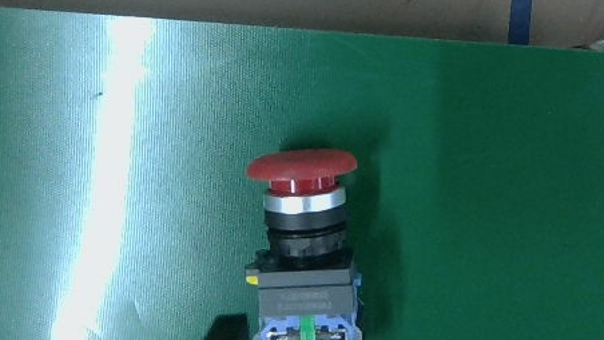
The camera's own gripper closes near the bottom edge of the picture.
Does the end effector need a leftward or rightward shift to align with the red-capped button?
A: right
B: left
Answer: B
Would the gripper still be short of the red-capped button after advancing 0.09m in the direction it points?
A: Yes
B: No
Answer: B
In the camera on the hand, the red-capped button is how much up or down from the gripper center line?
A: up by 0.027m
B: down by 0.027m
Answer: A
